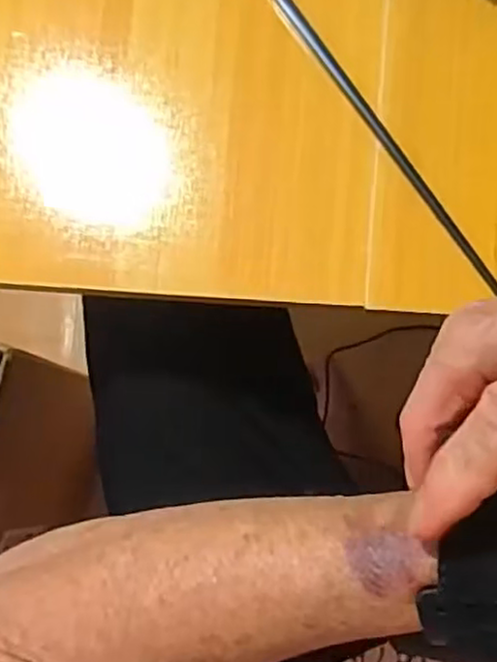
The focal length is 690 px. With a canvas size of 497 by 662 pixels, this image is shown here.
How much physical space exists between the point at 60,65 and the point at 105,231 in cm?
9.3

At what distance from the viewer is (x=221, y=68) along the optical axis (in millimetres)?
386

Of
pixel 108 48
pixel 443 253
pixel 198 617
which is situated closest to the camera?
pixel 198 617

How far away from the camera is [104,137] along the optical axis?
1.264ft

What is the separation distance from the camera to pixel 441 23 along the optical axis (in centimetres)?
36.8

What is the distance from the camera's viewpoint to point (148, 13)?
1.303ft

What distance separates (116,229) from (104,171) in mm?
32

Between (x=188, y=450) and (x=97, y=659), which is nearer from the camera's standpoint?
(x=97, y=659)

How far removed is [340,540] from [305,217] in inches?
7.79

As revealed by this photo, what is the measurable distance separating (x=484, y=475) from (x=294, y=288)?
0.201 m

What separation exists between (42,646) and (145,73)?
0.290 m

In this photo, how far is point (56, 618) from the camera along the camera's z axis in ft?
0.723

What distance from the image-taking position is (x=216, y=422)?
1.396 ft

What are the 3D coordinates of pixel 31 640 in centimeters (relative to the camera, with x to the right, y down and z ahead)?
(-6.7, 9.8, 22.1)

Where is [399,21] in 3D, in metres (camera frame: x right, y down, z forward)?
(0.080, -0.160, 0.372)

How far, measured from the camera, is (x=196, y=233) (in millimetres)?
370

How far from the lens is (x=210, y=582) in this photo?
0.690 feet

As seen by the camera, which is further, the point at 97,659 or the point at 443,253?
the point at 443,253

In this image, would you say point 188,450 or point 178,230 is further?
point 188,450

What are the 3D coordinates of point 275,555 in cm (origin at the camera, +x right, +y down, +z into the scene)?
(0.8, 6.9, 20.8)

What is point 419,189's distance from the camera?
353mm

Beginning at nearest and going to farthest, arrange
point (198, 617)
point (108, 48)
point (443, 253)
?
point (198, 617), point (443, 253), point (108, 48)

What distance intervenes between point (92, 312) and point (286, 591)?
298 mm
